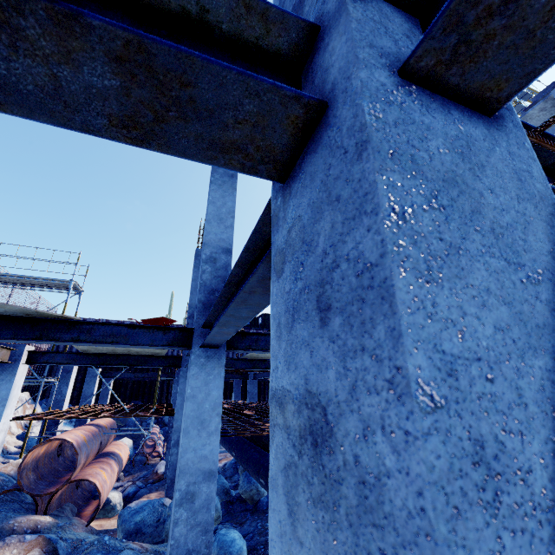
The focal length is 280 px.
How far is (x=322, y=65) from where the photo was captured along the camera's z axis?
0.84m

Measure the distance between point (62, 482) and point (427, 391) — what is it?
11.1 metres

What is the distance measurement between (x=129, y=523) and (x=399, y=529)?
10021 millimetres

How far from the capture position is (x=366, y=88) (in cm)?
61

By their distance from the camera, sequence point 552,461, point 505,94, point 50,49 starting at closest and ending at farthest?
point 552,461 < point 50,49 < point 505,94

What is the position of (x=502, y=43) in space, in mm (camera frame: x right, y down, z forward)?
(502, -522, 620)

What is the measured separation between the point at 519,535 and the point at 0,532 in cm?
942

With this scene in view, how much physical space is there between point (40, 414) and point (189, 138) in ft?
43.2

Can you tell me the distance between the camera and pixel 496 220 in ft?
1.98

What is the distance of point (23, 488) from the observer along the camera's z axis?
272 inches

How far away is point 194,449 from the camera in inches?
176

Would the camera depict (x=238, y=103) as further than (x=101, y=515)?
No

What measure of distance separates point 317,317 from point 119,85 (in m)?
0.77

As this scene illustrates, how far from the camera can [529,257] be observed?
598 mm

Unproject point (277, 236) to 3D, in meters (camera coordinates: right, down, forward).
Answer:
(0.00, -0.15, 1.04)

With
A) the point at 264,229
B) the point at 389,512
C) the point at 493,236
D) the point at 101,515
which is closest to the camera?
the point at 389,512

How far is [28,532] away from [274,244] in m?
9.17

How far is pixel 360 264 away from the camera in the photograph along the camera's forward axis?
53 centimetres

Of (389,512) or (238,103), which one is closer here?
(389,512)

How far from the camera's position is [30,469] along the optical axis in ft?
24.7

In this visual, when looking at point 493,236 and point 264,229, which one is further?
point 264,229

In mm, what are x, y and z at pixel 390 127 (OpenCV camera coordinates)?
(241, -318, 591)

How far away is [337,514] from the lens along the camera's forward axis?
493 mm
